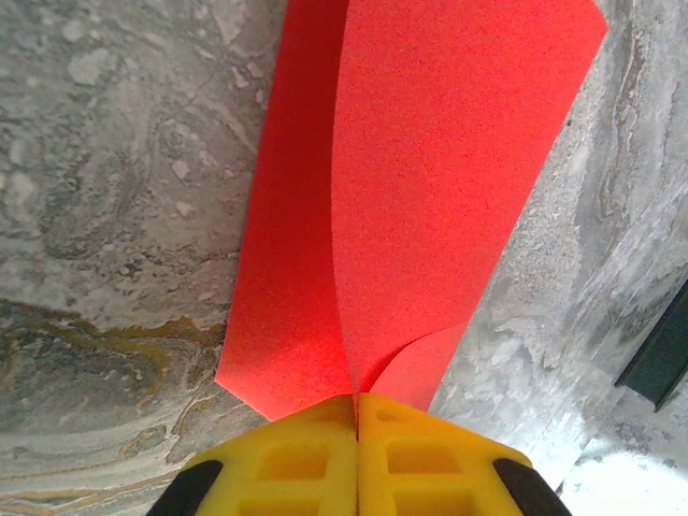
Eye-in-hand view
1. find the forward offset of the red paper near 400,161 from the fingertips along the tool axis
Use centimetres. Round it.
2 cm
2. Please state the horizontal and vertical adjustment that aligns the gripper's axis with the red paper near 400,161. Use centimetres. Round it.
1 cm right, then 5 cm up
